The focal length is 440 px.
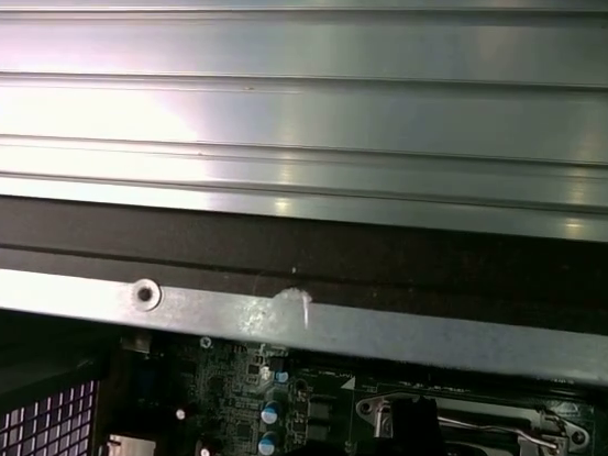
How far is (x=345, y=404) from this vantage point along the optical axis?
0.669 feet

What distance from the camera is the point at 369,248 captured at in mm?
60

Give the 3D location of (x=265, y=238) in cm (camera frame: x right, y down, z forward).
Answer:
(-0.5, 0.2, 6.2)

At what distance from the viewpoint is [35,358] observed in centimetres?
13.2

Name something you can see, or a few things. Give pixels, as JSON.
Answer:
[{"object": "thin wire lever", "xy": [507, 429]}]

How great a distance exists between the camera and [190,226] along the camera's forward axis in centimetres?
6.4

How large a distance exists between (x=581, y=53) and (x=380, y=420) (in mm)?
167

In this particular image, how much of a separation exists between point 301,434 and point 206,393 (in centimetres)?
5.2

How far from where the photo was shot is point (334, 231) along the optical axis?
6.1 cm

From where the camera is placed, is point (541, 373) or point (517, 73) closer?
point (541, 373)

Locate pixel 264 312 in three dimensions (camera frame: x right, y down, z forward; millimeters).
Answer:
(-6, 12, 63)

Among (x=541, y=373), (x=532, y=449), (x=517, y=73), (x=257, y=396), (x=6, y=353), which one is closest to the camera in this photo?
(x=541, y=373)

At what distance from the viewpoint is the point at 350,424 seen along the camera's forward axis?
0.665ft

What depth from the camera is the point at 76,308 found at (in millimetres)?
69

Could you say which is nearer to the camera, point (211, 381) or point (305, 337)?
point (305, 337)

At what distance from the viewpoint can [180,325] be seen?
0.065 meters

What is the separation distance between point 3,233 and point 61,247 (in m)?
0.011

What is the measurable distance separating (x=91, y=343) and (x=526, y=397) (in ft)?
0.600
